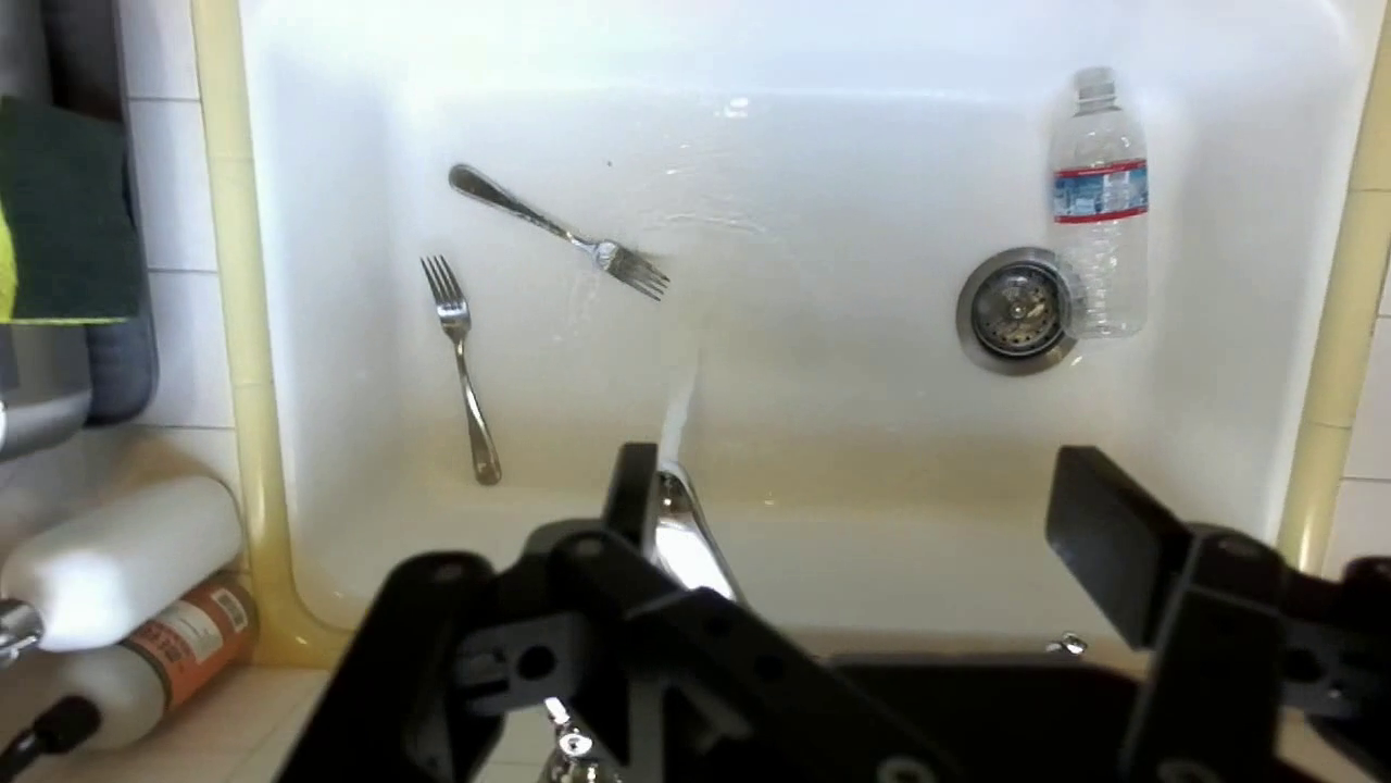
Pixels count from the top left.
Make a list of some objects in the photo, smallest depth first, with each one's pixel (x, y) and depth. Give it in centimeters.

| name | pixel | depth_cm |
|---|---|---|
| white soap bottle | [87, 581] | 45.4 |
| green sponge | [70, 252] | 46.5 |
| bottle with orange label | [133, 683] | 48.0 |
| clear plastic bottle | [1098, 160] | 61.1 |
| metal sink drain | [1011, 311] | 68.6 |
| white sink | [500, 237] | 69.1 |
| metal fork | [626, 265] | 69.2 |
| metal fork | [452, 310] | 70.3 |

